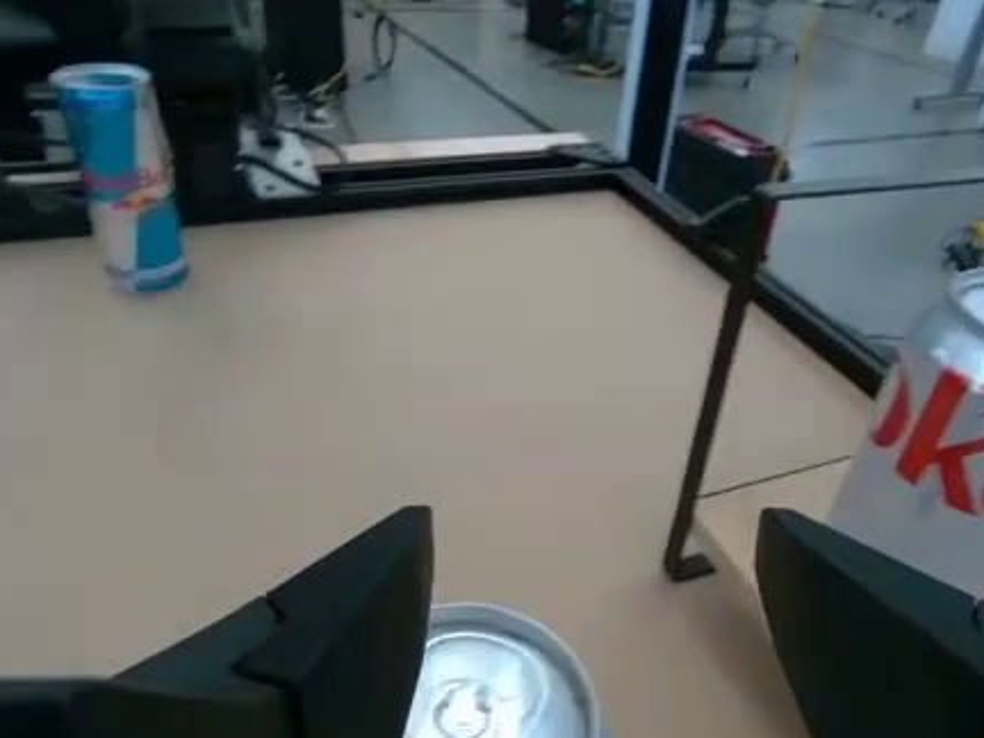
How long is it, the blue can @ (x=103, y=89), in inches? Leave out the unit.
5.5

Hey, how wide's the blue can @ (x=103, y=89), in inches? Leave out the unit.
2.0

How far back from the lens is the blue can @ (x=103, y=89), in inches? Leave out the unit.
16.9

